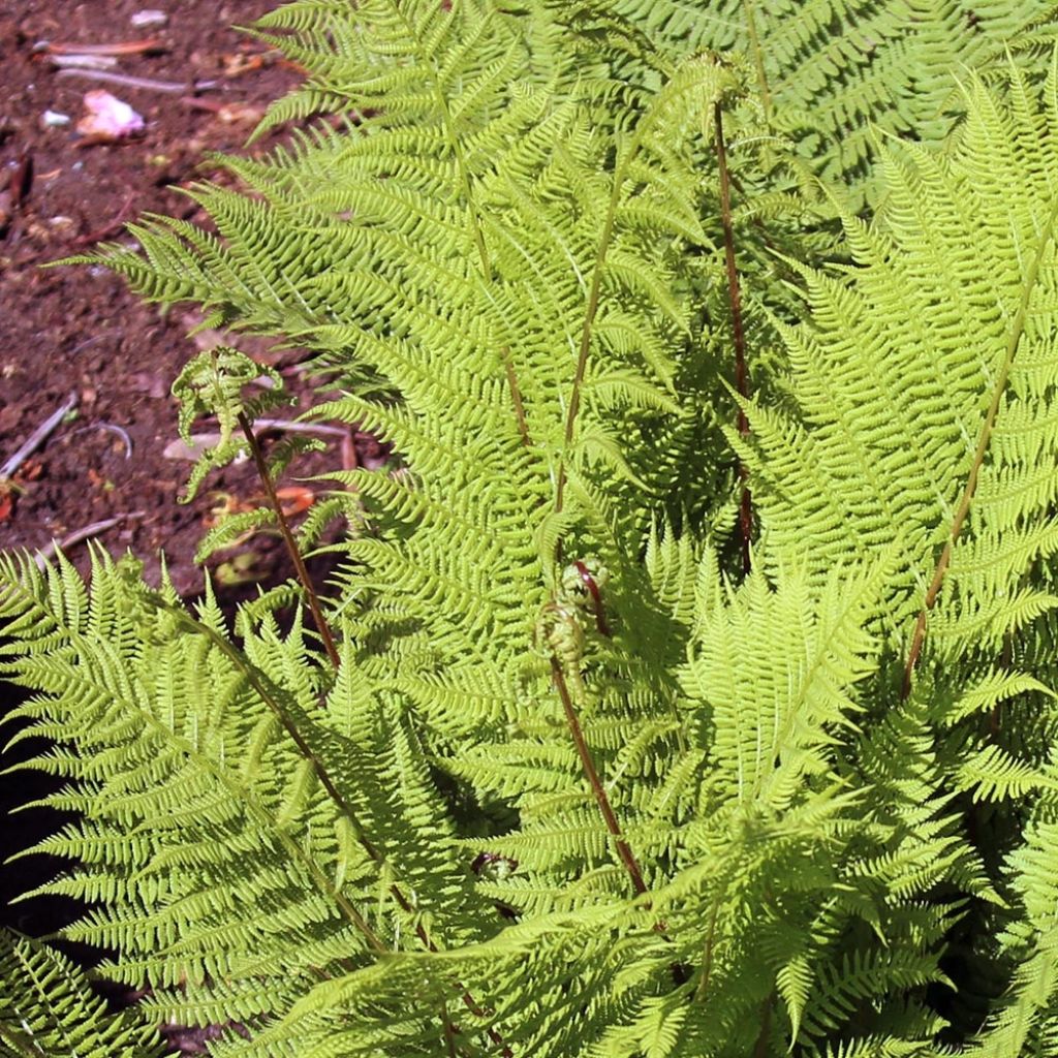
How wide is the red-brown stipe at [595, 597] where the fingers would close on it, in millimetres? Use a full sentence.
The red-brown stipe at [595, 597] is approximately 5 millimetres in width.
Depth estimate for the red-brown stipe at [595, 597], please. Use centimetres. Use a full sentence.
The red-brown stipe at [595, 597] appears at a camera distance of 104.4 centimetres.
